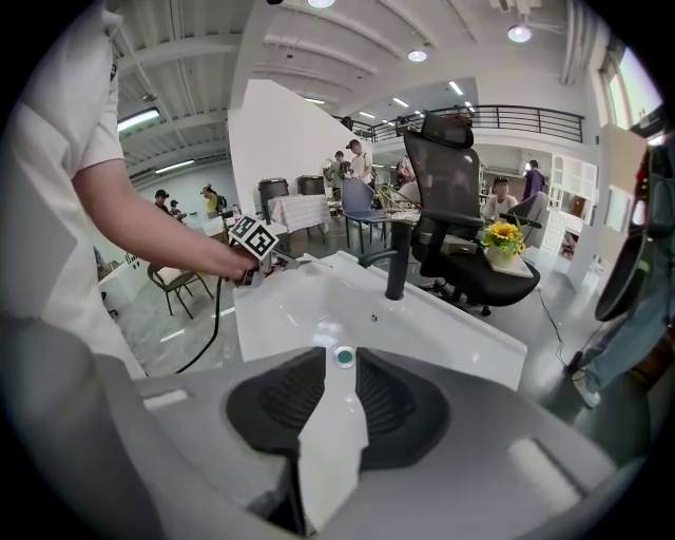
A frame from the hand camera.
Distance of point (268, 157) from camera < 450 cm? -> yes
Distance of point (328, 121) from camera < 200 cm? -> no
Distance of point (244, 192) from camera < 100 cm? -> no
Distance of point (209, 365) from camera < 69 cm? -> no
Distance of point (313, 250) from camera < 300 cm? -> yes
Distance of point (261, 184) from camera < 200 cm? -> no
